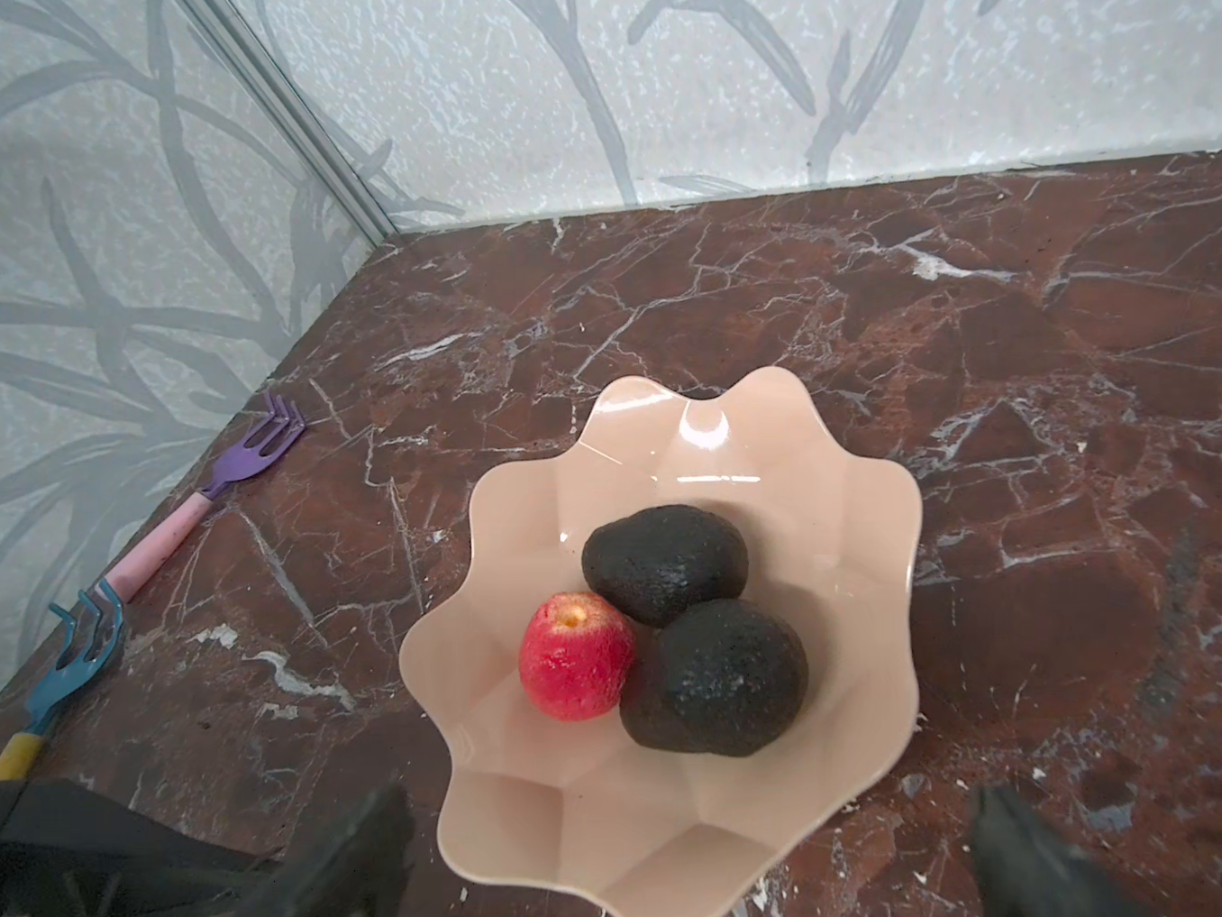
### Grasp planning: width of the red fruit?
Around 5.0 cm.

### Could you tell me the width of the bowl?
Around 24.0 cm.

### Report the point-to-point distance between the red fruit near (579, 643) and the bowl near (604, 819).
Around 7.0 cm.

